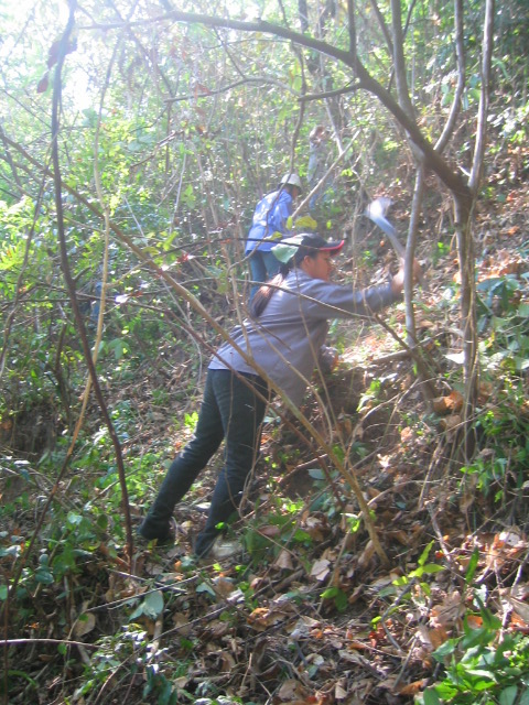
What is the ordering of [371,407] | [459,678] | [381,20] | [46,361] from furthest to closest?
[46,361], [371,407], [381,20], [459,678]

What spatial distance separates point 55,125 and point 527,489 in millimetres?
2497

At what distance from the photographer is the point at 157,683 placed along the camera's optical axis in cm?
277

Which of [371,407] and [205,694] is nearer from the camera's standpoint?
[205,694]

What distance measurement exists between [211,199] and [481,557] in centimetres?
364

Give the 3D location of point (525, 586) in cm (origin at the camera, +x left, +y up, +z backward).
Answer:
(-101, -91, -267)

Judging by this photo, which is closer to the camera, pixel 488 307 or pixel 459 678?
pixel 459 678

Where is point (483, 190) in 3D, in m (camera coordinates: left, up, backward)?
(-1.79, 1.33, -5.62)

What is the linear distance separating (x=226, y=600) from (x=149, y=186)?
4.51 metres

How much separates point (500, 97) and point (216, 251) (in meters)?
2.86

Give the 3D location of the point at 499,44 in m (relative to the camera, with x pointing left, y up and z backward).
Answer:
(-1.92, 2.51, -5.61)

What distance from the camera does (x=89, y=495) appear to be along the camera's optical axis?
4.03 meters

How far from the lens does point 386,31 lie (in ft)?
11.9

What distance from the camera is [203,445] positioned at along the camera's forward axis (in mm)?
3875

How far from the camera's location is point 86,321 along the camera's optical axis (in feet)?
16.3

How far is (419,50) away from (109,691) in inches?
239

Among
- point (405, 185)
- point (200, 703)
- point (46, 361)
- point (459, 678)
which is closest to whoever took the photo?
point (459, 678)

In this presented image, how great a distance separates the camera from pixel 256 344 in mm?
3723

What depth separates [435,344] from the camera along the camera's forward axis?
397 cm

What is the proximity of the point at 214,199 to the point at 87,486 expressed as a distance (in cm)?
295

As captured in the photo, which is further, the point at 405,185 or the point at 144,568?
the point at 405,185

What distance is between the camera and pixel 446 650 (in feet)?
7.63

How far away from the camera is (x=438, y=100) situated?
239 inches
